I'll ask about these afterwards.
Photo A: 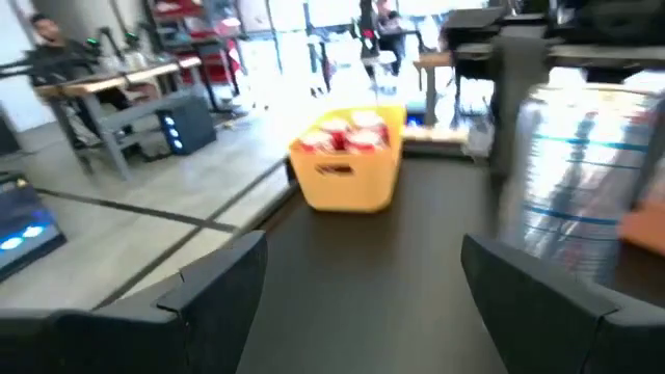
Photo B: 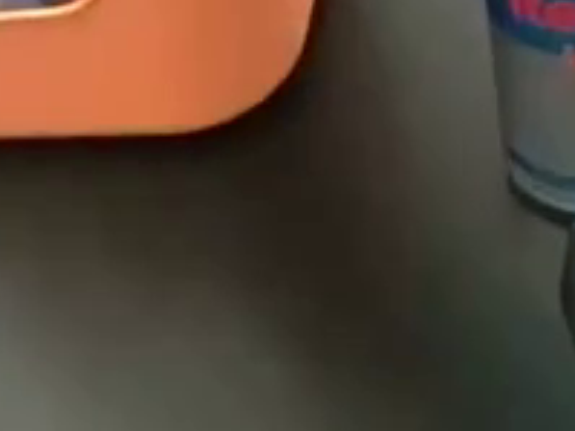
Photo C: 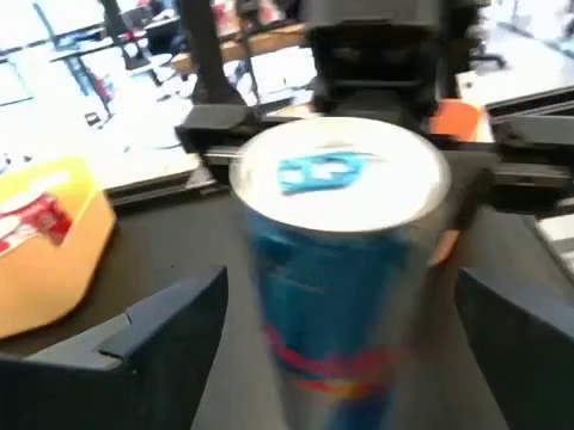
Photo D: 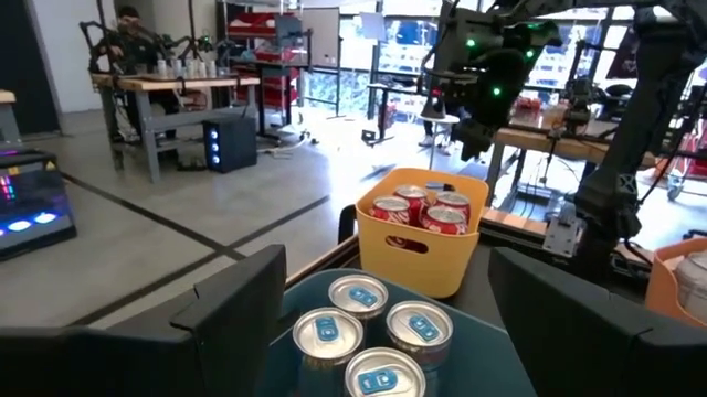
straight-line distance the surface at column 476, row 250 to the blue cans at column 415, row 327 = 42 centimetres
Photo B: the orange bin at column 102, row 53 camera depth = 29 centimetres
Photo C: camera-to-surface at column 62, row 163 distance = 62 centimetres
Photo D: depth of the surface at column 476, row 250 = 66 centimetres
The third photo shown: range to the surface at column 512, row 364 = 8 centimetres
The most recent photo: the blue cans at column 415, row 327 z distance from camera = 29 centimetres
